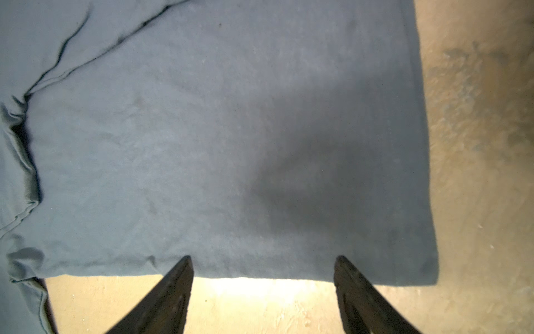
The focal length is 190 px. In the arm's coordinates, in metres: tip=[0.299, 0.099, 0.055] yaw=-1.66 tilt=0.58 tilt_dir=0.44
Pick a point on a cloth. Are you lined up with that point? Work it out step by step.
Cloth: pixel (221, 135)
Spot straight below the gripper: (279, 243)
Offset right in the image ≈ -0.044 m
Offset up in the image ≈ 0.073 m
Image right, in the arm's axes = (cos(yaw), sin(yaw)) = (cos(-1.66), sin(-1.66)) = (-0.089, -0.996)
Image up, in the arm's axes = (-sin(yaw), cos(yaw)) = (0.996, -0.089)
Move = offset right × image right + offset up × image up = -0.044 × (-0.089, -0.996) + 0.073 × (0.996, -0.089) = (0.077, 0.037) m
Goal = tip + move = (0.299, 0.099) + (0.077, 0.037) = (0.376, 0.136) m
Length of the move = √(0.077² + 0.037²) = 0.085 m
Lined up (within 0.02 m)? 0.085 ≥ 0.02, so no
